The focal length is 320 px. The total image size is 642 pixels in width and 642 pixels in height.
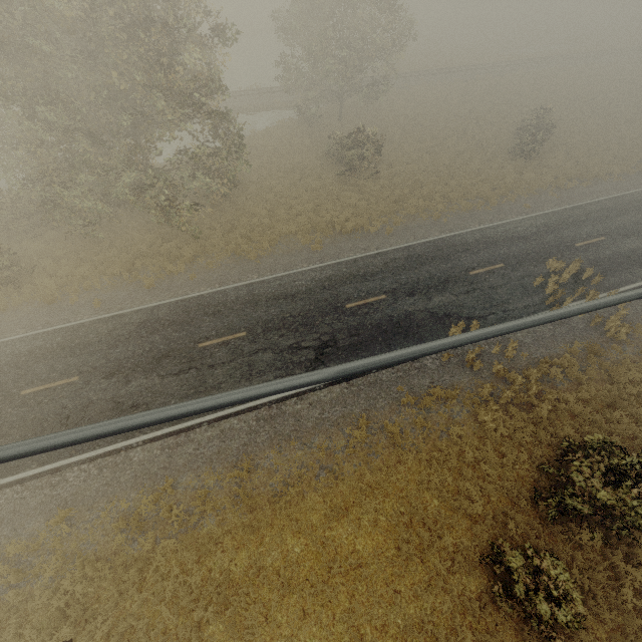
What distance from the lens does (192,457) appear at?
12141mm

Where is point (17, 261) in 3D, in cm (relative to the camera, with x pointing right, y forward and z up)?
(-1671, 1767, 329)

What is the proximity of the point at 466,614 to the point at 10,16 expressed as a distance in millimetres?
25624

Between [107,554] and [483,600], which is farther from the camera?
[107,554]

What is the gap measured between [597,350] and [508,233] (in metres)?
9.04

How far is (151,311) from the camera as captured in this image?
54.4 ft

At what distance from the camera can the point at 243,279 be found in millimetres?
18234

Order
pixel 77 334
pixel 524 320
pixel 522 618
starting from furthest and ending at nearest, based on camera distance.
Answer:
pixel 77 334 > pixel 522 618 > pixel 524 320

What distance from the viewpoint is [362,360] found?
5.37 feet

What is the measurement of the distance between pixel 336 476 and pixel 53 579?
934cm

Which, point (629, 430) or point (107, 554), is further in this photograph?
point (629, 430)

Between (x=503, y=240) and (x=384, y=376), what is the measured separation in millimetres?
12528

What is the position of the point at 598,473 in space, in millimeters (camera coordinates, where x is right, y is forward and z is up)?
(8337, 9648, -4598)

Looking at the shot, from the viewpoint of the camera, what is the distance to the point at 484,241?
1975 centimetres

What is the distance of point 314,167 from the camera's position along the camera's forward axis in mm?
26109

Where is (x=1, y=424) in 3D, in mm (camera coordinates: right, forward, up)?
(-12729, 12789, -4136)

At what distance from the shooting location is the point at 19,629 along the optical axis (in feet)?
30.6

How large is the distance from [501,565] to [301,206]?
21815 millimetres

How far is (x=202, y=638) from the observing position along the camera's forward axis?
918 centimetres

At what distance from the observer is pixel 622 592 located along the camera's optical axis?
938cm

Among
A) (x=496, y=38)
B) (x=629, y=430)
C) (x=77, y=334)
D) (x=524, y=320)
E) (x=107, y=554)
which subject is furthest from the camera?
(x=496, y=38)

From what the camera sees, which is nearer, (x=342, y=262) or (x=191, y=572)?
(x=191, y=572)
